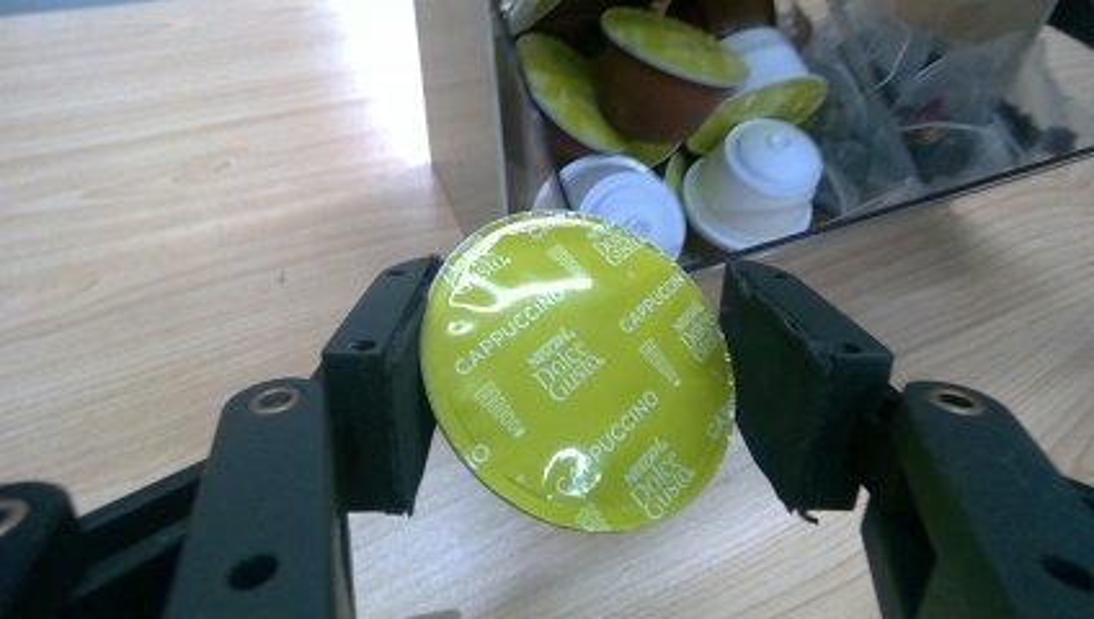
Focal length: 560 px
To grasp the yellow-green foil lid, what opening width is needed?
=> Approx. 4.6 cm
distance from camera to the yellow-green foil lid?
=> Approx. 7.8 cm
